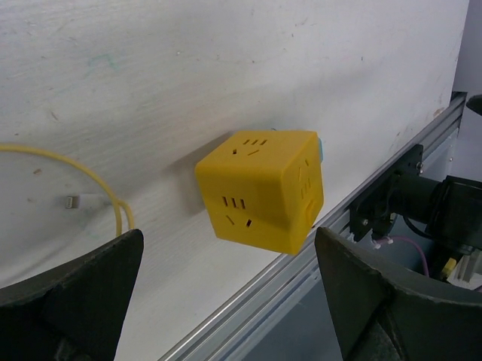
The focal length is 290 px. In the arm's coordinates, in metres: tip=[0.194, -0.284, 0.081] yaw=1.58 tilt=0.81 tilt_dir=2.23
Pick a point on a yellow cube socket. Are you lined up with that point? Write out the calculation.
Yellow cube socket: pixel (260, 182)
Going straight down, the gripper lands at: (164, 187)
Gap right in the picture ~ 0.022 m
Gap up in the picture ~ 0.020 m
Picture right, in the arm's axes = (cos(yaw), sin(yaw)) = (cos(1.58), sin(1.58)) = (-0.009, 1.000)
Picture up, in the arm's axes = (-sin(yaw), cos(yaw)) = (-1.000, -0.009)
Move = gap right * picture right + gap up * picture up = 0.022 * (-0.009, 1.000) + 0.020 * (-1.000, -0.009) = (-0.020, 0.022) m
Goal = tip + move = (0.194, -0.284) + (-0.020, 0.022) = (0.174, -0.262) m
Distance to move = sqrt((-0.020)**2 + 0.022**2) = 0.030 m
Lined up (within 0.02 m)? 0.030 >= 0.02, so no
